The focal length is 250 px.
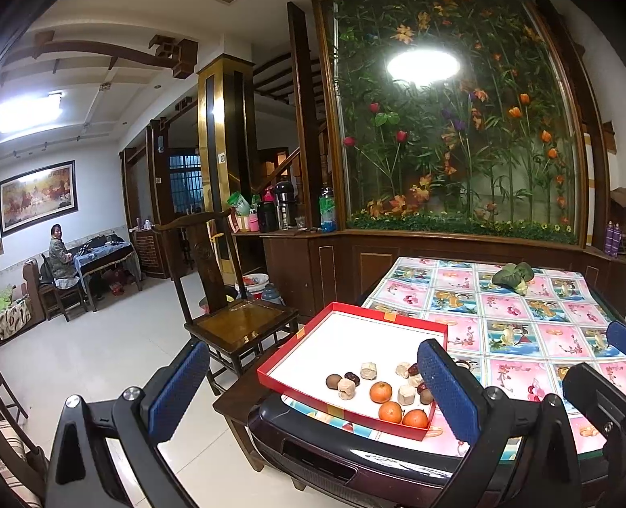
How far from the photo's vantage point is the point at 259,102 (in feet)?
12.765

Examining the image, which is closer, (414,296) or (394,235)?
(414,296)

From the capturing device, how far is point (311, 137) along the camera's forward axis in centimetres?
176.3

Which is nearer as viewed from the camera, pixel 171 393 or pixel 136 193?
pixel 171 393

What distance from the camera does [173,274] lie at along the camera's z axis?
1.033 m

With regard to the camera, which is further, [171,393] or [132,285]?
[132,285]

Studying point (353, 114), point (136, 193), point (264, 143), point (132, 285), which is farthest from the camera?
point (264, 143)

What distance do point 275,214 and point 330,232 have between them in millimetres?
507

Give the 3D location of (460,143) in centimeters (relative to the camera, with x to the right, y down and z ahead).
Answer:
(91.5, -70.3, 125.1)

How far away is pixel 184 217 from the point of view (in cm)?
106.1

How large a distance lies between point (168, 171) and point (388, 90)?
3224 mm

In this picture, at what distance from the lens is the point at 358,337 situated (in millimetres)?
457

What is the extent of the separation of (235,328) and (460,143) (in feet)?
5.406

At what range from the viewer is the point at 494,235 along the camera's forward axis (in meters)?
1.261

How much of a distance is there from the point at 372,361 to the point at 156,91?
155.36 inches

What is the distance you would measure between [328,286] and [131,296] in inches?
111.08

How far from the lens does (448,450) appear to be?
7.71 inches

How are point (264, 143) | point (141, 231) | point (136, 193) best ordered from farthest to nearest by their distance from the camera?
point (264, 143)
point (136, 193)
point (141, 231)

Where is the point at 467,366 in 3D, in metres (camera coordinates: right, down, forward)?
(0.267, 0.189, 0.337)

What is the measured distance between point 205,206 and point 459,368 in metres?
2.572

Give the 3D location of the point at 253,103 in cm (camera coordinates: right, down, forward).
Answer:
(-60.8, -155.3, 216.2)

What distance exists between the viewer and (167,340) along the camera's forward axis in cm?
173.9

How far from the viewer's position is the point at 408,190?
59.23 inches
